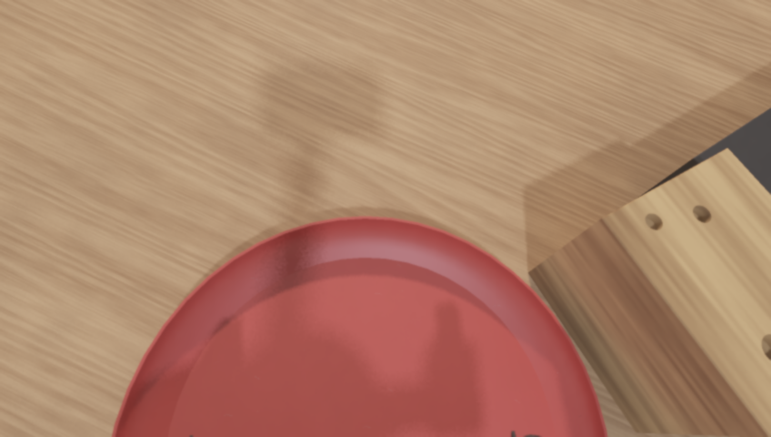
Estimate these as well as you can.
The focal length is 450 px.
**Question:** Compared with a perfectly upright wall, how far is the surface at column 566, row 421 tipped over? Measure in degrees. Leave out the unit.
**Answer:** 59

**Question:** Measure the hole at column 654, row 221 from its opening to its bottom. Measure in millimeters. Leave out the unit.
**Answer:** 4

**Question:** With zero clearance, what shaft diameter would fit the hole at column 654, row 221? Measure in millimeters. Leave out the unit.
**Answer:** 7

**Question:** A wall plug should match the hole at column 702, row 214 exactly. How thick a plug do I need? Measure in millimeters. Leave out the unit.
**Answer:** 7

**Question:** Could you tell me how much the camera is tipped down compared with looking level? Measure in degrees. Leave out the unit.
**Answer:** 65

